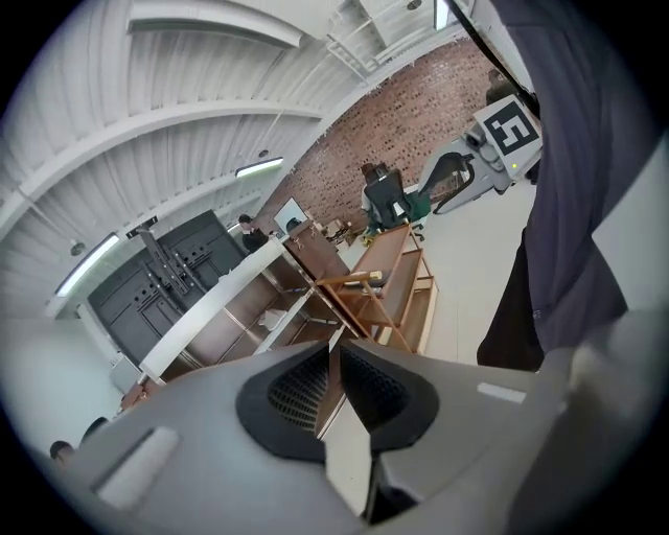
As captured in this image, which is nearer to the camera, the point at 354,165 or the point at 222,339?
the point at 222,339

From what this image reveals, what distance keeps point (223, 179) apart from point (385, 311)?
3805 mm

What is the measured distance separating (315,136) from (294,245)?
361.3cm

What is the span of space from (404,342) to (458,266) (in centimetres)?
102.8

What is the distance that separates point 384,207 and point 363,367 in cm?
195.5

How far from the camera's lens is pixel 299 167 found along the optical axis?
3684mm

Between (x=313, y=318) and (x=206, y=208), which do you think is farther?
(x=206, y=208)

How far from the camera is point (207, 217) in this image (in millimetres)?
1062

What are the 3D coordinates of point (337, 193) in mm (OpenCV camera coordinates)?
(48, -1808, 3719)

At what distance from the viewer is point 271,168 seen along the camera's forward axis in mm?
3816

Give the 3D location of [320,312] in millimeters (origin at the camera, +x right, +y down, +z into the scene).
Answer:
(-94, 297, 976)

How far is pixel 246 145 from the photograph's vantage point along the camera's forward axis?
2.299 metres

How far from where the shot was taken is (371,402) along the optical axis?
0.074 meters

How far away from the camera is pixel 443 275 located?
50.94 inches

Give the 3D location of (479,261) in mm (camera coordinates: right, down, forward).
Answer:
(1290, -41, 1126)

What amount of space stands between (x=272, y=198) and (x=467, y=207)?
5.188 metres

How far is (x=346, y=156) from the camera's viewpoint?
3.035 metres

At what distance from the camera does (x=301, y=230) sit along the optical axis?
0.780m

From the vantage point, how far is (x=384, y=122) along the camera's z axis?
2269mm

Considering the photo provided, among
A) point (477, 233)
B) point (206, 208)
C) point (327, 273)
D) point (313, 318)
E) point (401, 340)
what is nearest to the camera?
point (401, 340)

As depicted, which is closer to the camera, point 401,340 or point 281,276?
point 401,340

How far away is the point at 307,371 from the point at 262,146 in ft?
12.904

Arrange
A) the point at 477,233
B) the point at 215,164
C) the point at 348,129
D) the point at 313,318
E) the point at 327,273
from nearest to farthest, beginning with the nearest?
the point at 327,273
the point at 313,318
the point at 477,233
the point at 215,164
the point at 348,129
